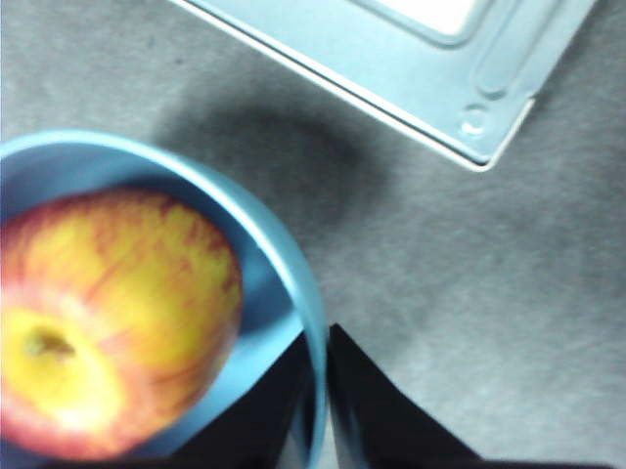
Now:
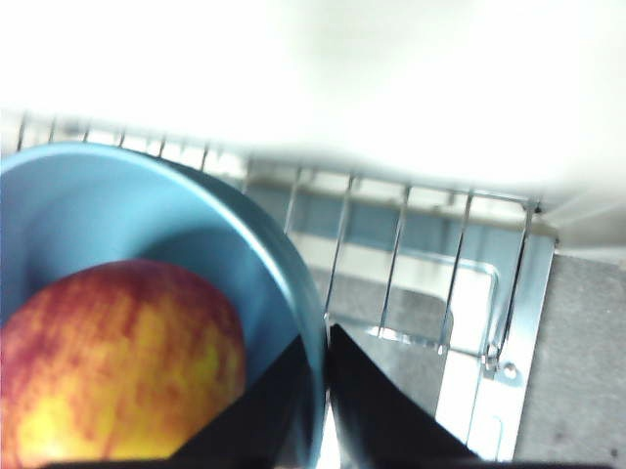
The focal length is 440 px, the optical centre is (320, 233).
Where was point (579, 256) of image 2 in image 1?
out of view
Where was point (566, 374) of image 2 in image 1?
out of view
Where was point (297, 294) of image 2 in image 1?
moved
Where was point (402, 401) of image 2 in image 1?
on the gripper
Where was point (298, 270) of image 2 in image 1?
moved
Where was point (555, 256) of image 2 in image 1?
out of view
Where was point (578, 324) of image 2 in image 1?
out of view
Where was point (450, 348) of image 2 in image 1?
out of view
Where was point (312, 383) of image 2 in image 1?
on the gripper
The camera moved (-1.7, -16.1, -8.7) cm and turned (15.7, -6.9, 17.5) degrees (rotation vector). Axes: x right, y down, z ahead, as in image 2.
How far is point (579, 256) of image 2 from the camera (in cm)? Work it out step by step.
Same point in image 1: out of view, so can't triangulate
Depth by eye ≈ 21.3 cm
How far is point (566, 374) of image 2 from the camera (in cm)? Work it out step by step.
Same point in image 1: out of view, so can't triangulate
Depth by eye ≈ 21.4 cm
